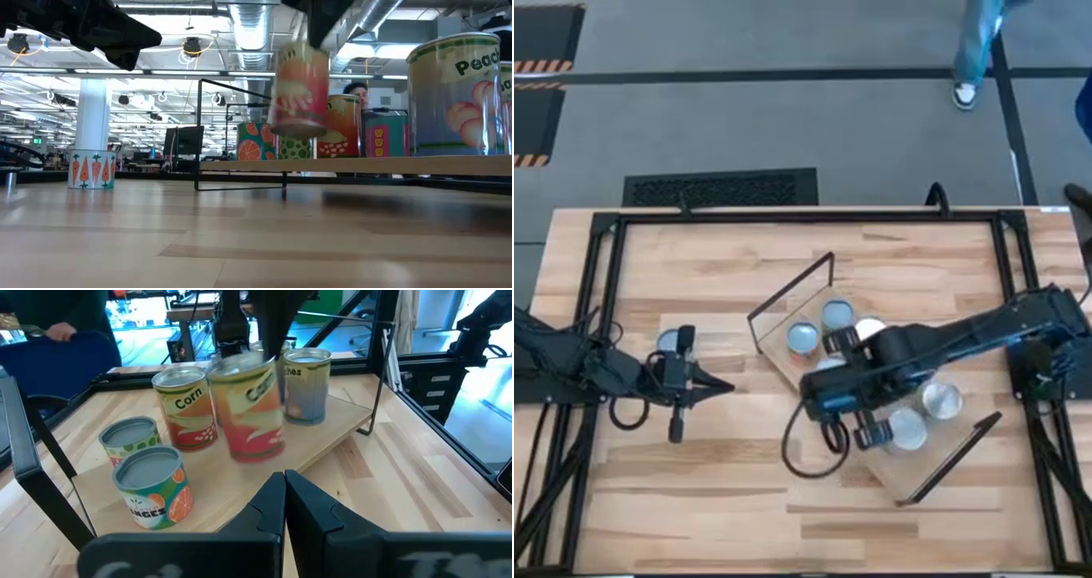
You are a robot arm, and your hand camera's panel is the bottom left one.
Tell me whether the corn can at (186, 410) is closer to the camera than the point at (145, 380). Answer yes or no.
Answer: yes
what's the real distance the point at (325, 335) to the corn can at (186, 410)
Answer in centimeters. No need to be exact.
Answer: 41 cm
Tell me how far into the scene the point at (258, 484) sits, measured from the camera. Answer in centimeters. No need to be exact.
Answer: 30 cm
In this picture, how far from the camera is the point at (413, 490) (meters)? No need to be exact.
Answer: 0.33 m
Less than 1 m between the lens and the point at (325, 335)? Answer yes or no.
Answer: yes
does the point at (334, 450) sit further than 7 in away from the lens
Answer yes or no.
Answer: yes
